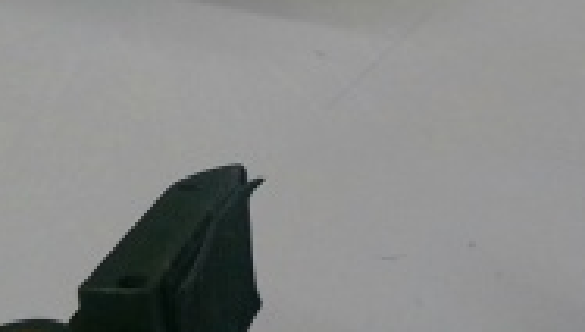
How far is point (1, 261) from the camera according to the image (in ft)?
0.70

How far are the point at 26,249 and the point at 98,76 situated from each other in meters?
0.10

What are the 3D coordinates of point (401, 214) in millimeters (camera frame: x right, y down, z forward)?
(31, 14, 189)

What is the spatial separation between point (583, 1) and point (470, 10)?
0.04 metres

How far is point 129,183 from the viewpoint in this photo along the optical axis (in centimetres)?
23.1

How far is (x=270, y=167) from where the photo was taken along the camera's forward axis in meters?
0.22

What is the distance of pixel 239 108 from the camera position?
0.832 ft

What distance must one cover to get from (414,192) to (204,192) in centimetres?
10.9

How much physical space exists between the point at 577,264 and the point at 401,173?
61 millimetres

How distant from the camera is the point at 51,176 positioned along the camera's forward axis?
24.4cm

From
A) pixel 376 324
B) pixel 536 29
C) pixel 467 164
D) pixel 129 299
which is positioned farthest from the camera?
pixel 536 29

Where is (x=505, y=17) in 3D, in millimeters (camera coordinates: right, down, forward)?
(85, -60, 265)

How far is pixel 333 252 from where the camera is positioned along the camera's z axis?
0.18 metres

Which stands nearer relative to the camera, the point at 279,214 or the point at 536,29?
the point at 279,214

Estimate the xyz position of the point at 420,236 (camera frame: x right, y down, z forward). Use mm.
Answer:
(35, 19, 180)

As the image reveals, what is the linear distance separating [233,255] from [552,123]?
145 mm

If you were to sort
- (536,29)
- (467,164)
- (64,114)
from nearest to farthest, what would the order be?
(467,164), (536,29), (64,114)

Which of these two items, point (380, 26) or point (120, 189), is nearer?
point (120, 189)

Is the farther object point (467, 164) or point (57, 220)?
point (57, 220)

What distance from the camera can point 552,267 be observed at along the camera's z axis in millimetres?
161

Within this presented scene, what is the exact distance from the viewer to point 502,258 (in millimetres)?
167

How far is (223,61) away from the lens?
284mm
